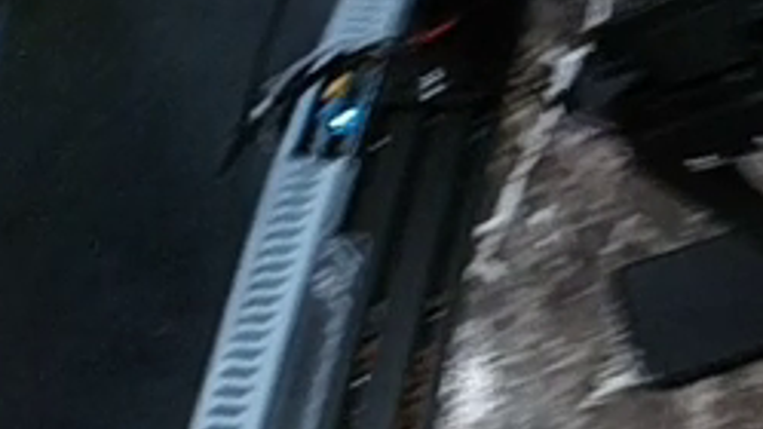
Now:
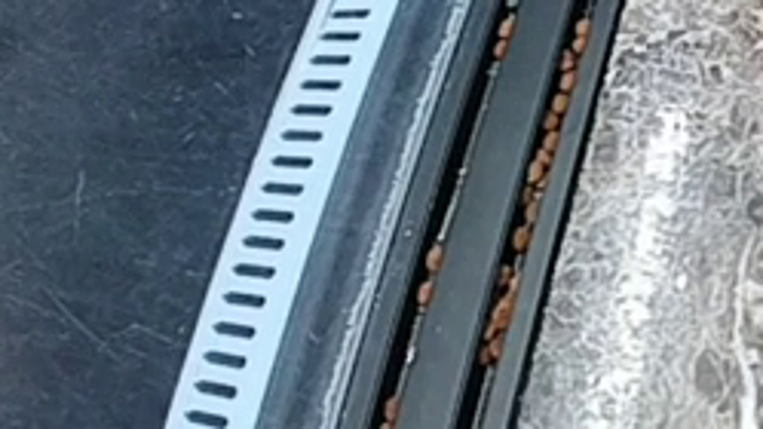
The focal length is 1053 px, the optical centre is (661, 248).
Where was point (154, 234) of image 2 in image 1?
out of view
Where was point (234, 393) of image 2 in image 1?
out of view
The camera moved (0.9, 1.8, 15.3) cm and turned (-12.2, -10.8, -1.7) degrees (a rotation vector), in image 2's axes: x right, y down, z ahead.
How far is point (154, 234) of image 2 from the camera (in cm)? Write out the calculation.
In image 1: out of view, so can't triangulate
Estimated depth ≈ 36.8 cm
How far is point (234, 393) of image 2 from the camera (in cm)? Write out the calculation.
In image 1: out of view, so can't triangulate
Estimated depth ≈ 33.5 cm
